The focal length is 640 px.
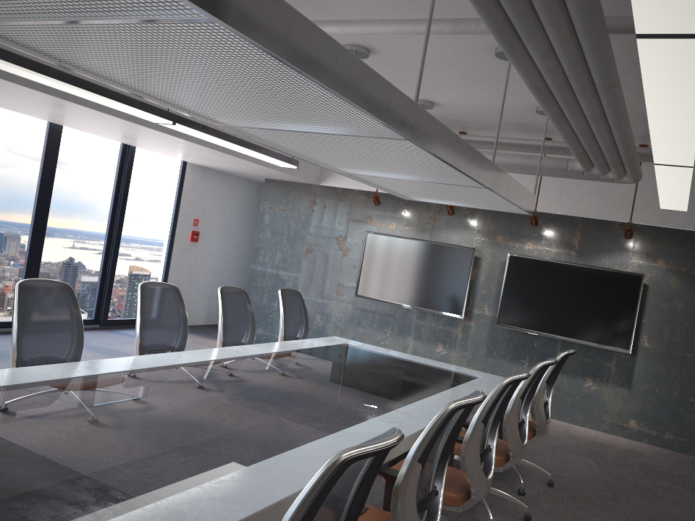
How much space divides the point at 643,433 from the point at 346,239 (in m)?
4.61

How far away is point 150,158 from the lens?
30.1 ft

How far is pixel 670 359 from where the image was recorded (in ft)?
24.4

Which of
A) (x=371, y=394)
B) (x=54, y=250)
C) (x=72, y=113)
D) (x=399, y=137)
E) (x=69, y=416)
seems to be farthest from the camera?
(x=54, y=250)

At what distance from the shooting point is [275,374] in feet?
14.3

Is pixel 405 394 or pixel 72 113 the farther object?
pixel 72 113

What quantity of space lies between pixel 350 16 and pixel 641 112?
2.95 meters

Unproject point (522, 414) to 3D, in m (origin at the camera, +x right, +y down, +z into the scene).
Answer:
(1.25, 1.10, 4.60)

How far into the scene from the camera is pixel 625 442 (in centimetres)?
738

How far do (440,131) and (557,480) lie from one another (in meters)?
3.44

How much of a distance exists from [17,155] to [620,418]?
25.3 ft

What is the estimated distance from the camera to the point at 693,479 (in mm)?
6303

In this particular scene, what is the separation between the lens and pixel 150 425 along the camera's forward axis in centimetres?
288

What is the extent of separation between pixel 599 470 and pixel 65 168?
274 inches

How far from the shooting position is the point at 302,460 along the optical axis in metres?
2.74

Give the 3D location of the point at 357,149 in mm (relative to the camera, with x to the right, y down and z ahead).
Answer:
(68, -719, 4149)

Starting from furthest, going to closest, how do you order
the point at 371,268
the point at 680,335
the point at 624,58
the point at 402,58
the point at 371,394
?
the point at 371,268 > the point at 680,335 > the point at 402,58 > the point at 624,58 > the point at 371,394

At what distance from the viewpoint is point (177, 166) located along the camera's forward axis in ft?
31.7

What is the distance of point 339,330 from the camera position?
370 inches

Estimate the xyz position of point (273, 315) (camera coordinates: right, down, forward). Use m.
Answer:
(-1.15, 0.86, 9.94)

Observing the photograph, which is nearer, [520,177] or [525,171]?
[525,171]

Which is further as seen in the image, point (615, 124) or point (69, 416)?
point (615, 124)

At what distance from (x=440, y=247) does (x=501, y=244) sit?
31.5 inches
